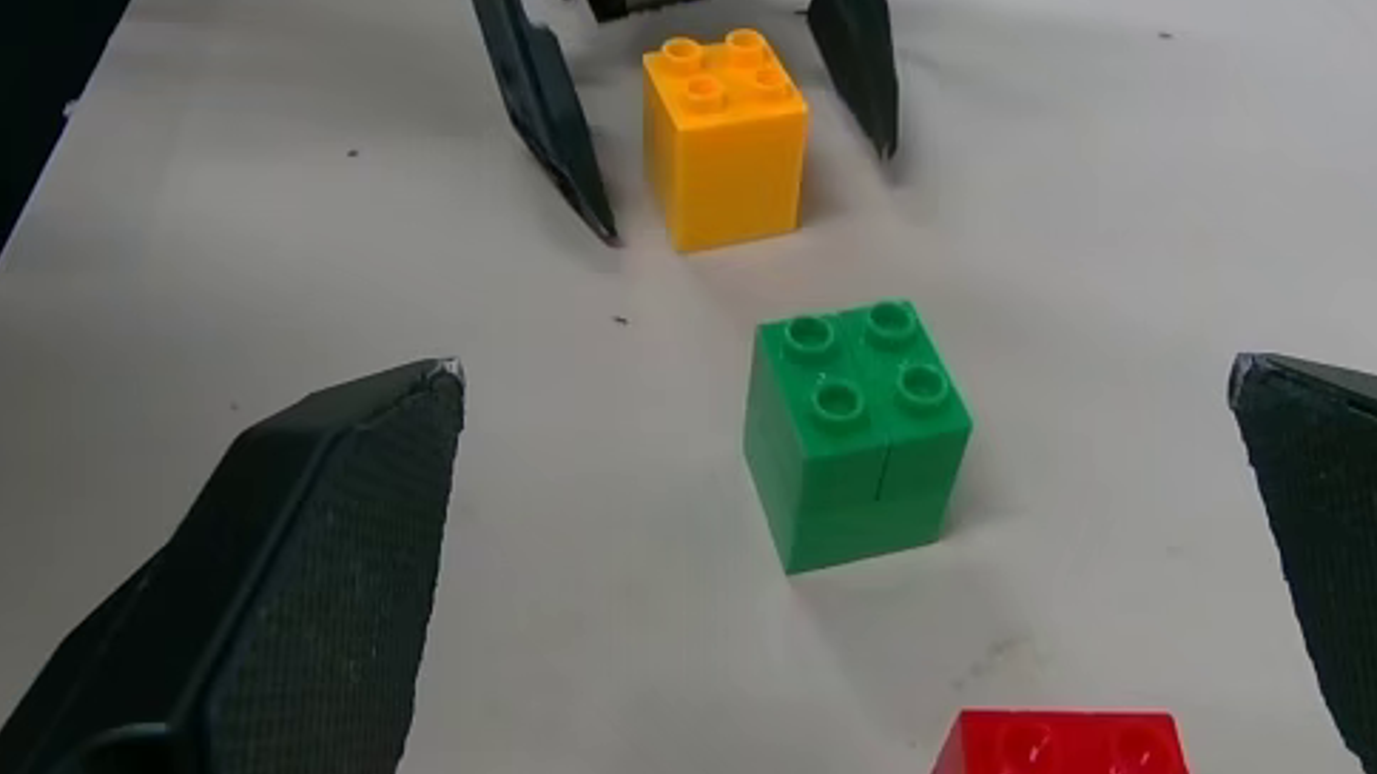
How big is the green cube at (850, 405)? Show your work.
True size ≈ 4.5 cm
Opposite edges: (830, 311), (883, 553)
Size in pixels = √((883 − 830)² + (553 − 311)²) = 248 px
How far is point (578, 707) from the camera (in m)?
0.182
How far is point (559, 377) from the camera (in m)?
0.230
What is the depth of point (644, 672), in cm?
18.7
